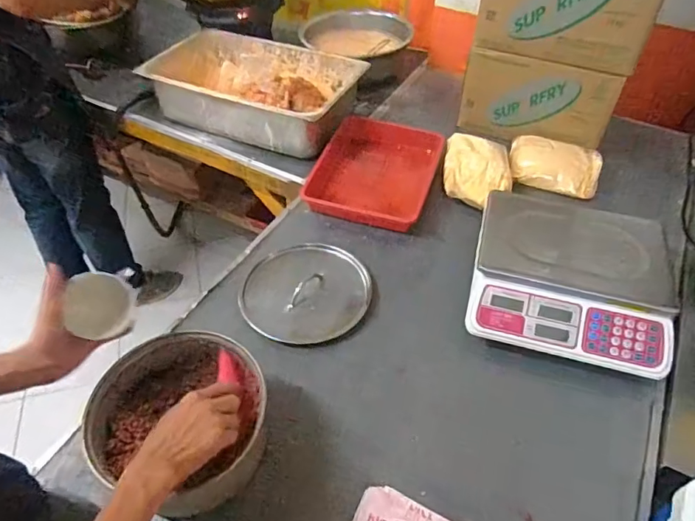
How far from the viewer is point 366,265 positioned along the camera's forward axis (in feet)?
3.230

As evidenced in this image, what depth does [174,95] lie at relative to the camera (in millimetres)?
1246

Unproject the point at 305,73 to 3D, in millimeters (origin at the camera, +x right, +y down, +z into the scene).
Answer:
(-120, -530, 1397)

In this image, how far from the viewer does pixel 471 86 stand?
1.241 metres

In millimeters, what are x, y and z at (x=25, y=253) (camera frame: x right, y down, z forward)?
(-1437, -31, 2198)

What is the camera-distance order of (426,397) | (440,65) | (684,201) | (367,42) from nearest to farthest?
(426,397) → (684,201) → (367,42) → (440,65)

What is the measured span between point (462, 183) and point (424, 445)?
0.610 m

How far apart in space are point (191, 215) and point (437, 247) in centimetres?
147.5

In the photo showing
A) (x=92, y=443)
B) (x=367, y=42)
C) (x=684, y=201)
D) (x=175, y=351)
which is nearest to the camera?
(x=92, y=443)

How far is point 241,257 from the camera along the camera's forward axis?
1017mm

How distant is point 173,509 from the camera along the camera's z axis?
0.673 meters

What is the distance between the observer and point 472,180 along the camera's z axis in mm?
1127

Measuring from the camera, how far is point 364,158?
1.254 m

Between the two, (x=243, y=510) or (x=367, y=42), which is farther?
(x=367, y=42)

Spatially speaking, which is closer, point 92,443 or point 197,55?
point 92,443

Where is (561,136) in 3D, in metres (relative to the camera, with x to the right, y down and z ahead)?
(0.514, -0.298, 1.187)

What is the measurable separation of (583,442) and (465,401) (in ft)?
0.592

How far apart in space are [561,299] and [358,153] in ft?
2.089

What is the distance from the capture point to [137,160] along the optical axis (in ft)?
6.260

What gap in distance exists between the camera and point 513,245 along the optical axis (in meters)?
0.896

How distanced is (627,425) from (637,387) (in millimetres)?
72

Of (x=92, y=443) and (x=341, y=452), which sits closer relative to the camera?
(x=92, y=443)

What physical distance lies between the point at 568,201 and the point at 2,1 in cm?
135.0
